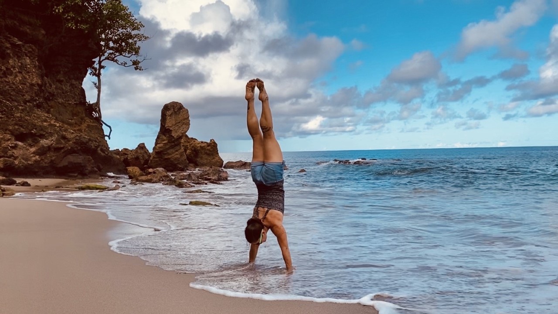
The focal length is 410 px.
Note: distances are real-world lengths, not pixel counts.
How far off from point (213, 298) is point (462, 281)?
9.35ft

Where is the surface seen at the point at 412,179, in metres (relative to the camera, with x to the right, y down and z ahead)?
(8.75, 1.44, 27.11)

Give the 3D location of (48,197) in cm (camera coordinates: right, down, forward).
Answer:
(-754, 132, 1355)

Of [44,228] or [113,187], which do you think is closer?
[44,228]

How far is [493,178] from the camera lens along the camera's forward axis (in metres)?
24.4

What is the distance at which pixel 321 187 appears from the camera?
73.4 ft

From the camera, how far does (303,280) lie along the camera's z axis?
4797mm

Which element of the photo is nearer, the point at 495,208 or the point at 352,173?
the point at 495,208

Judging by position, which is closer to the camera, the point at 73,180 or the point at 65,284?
the point at 65,284

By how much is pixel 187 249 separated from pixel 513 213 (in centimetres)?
884

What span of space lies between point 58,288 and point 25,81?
68.9ft

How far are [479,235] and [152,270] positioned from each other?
6032mm

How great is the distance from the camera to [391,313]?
3.72 meters

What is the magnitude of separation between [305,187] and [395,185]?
504cm

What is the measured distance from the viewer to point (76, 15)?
24.0 meters

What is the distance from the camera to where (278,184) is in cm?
544

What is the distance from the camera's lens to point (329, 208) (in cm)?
1271

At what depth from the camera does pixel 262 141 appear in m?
5.34

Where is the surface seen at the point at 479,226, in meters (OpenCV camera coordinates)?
(4.33, 1.50, 8.95)

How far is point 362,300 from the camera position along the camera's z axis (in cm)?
404

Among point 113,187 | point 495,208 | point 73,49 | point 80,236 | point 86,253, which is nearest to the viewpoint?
point 86,253

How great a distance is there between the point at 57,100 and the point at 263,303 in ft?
82.5

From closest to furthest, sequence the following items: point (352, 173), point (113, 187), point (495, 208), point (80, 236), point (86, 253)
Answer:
point (86, 253) → point (80, 236) → point (495, 208) → point (113, 187) → point (352, 173)
